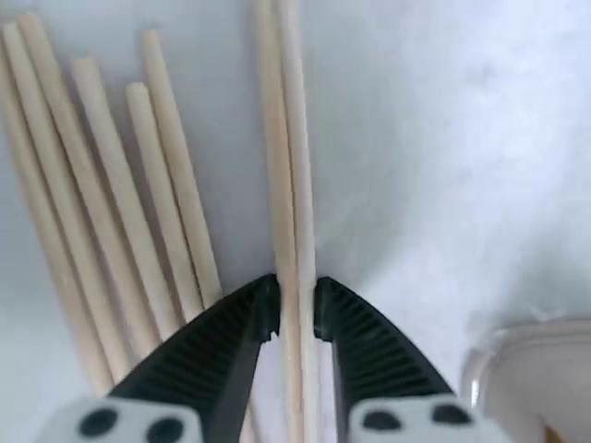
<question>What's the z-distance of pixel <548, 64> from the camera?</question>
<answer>about 12.3 cm</answer>
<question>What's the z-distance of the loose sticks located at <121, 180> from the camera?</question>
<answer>about 12.2 cm</answer>
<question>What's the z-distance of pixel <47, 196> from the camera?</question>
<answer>about 12.3 cm</answer>
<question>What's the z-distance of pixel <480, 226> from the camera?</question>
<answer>about 13.6 cm</answer>
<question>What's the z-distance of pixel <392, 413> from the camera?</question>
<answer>about 7.6 cm</answer>
